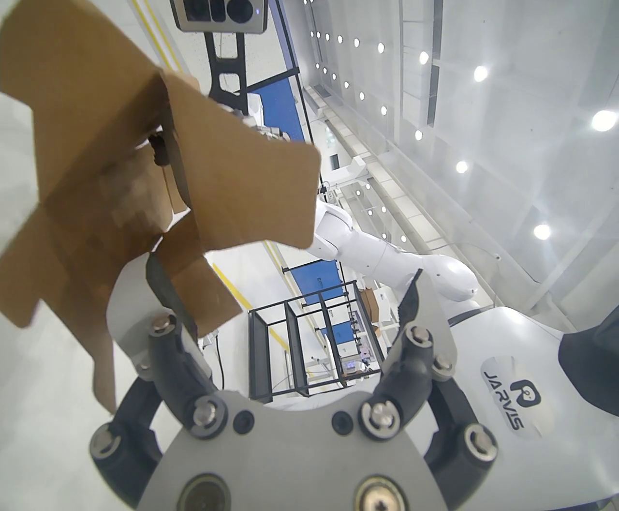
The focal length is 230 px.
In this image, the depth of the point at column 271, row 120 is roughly 263 centimetres.
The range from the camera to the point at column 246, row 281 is 259 centimetres.
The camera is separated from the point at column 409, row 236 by 539 centimetres.
